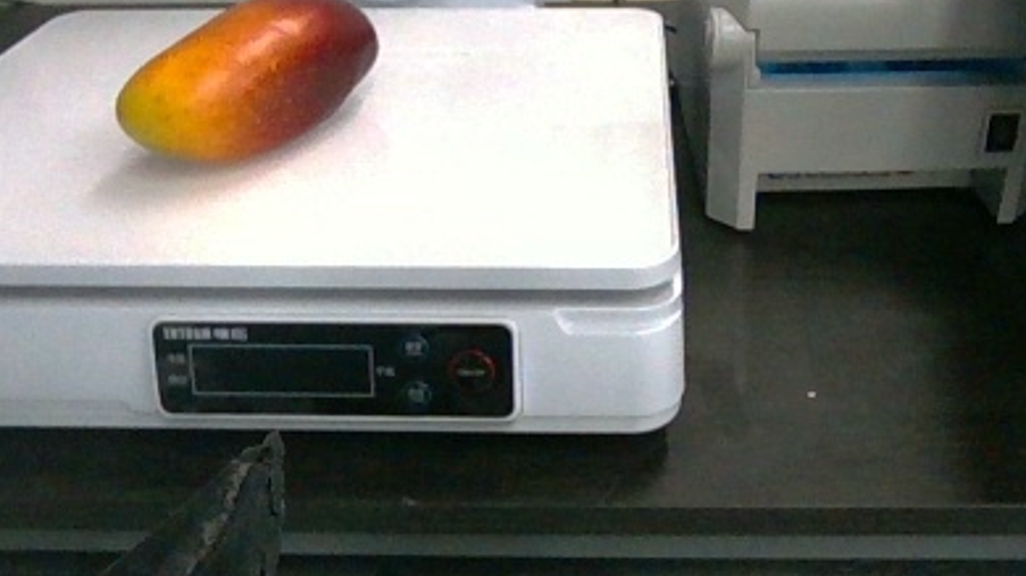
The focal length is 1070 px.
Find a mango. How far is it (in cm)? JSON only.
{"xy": [267, 69], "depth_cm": 42.6}
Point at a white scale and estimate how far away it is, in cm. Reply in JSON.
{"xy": [214, 290], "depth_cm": 38.1}
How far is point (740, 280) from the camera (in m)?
0.530
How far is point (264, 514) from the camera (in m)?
0.094
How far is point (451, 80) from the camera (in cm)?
52.3
